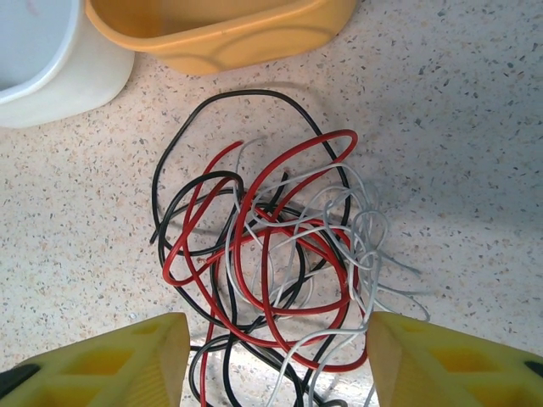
Teleop question: on the wrist feed, do I drive up or down to aim at the orange plastic tub at (x=200, y=37)? Go up to aim at the orange plastic tub at (x=200, y=37).
Measured only along the gripper's pointing direction, how far away from the fingertips is the orange plastic tub at (x=200, y=37)? 116 mm ahead.
Give me the side offset to the orange plastic tub at (x=200, y=37), measured from the fingertips. About 38 mm to the left, I think.
